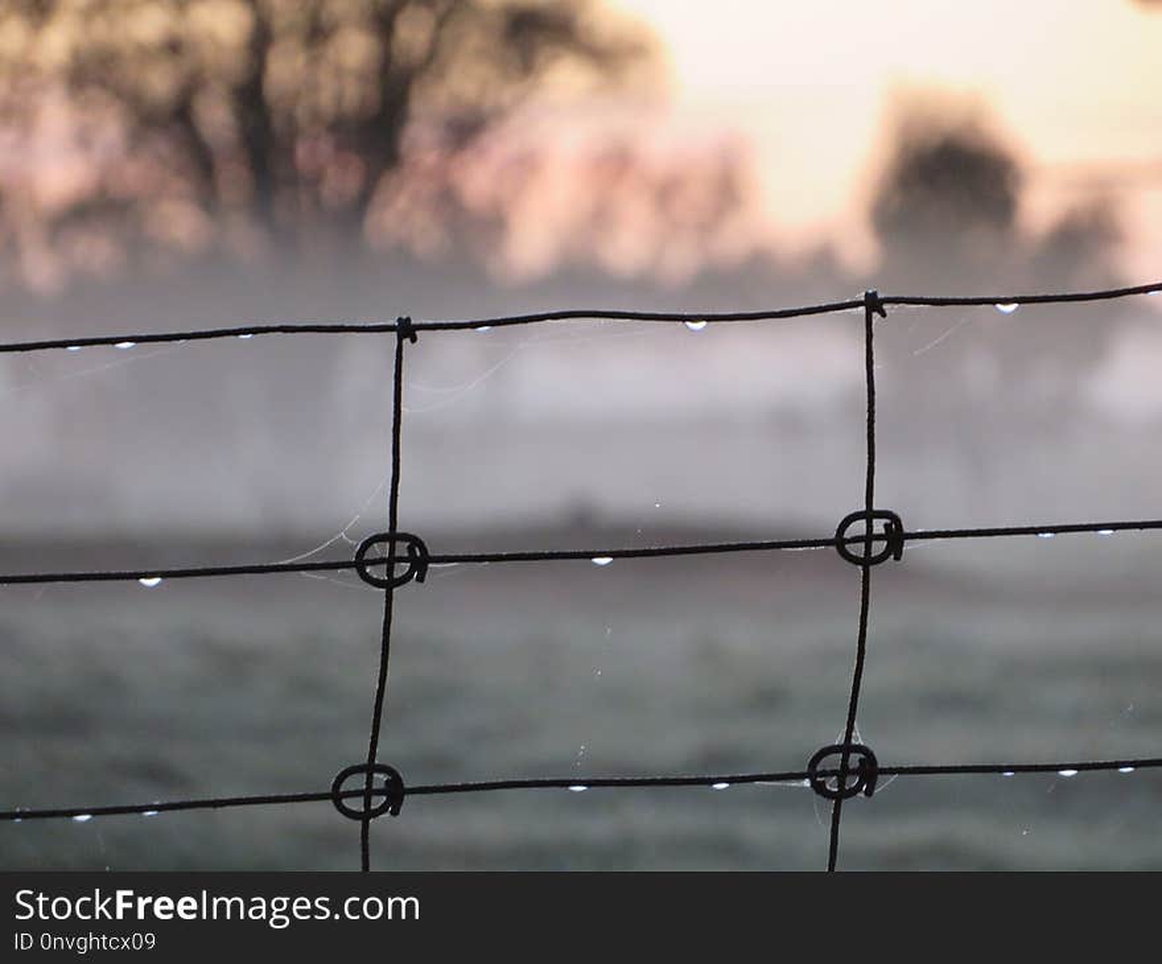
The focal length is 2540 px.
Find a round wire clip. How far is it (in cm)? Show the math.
Position in the image: (365, 796)
Edges: (332, 795), (406, 789)
Apparent size = √((406 − 332)² + (795 − 789)²) = 74 px
Real size ≈ 2.3 cm
Depth = focal length × real size ÷ apparent size = 2540 × 2.3 ÷ 74 = 78.9 cm
